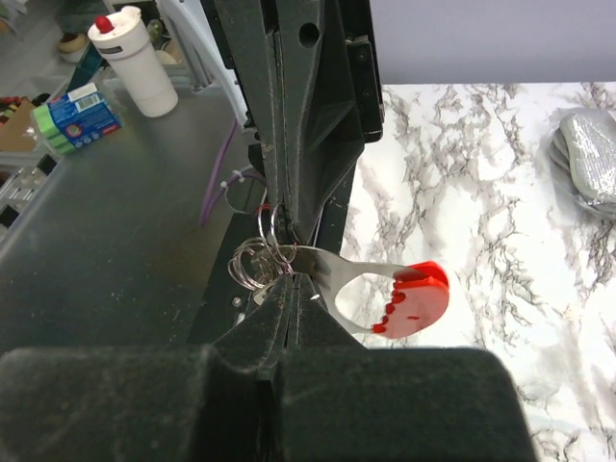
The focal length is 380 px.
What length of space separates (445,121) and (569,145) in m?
0.182

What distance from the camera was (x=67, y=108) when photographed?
0.660 meters

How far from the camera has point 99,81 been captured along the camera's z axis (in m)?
0.830

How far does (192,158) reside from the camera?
0.633 metres

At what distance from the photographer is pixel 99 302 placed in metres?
0.501

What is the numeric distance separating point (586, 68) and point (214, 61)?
588 millimetres

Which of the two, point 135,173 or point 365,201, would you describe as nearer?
point 365,201

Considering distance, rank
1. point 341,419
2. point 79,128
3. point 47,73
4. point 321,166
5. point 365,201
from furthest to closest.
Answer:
point 47,73
point 79,128
point 365,201
point 321,166
point 341,419

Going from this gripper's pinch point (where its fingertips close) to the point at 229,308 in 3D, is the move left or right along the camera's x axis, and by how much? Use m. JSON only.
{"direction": "left", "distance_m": 0.094}

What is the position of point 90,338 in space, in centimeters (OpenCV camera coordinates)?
(-27.7, 13.3, 47.3)

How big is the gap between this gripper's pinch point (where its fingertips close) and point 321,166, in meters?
0.057

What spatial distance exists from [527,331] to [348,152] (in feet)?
1.078

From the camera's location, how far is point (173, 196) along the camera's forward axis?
1.935 ft

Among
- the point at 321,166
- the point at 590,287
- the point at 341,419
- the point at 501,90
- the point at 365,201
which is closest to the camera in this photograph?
the point at 341,419

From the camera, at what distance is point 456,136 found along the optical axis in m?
0.569

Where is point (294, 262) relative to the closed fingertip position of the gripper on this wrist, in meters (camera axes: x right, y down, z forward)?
(0.000, -0.008, 0.001)

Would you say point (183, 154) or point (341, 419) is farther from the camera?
point (183, 154)

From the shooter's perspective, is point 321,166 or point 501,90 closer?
point 321,166

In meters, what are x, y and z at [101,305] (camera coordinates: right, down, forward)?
(-0.277, 0.096, 0.497)

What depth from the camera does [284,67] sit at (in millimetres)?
148

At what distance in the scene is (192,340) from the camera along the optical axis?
450 millimetres

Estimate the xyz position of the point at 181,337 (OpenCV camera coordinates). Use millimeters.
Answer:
(-156, 126, 454)

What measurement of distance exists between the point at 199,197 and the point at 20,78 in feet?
7.534

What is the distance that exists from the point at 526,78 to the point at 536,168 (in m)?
0.221

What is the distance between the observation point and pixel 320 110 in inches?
7.02

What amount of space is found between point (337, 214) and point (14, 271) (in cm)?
48.4

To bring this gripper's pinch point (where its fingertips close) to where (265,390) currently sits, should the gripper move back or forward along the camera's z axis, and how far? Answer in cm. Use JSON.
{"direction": "back", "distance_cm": 9.5}
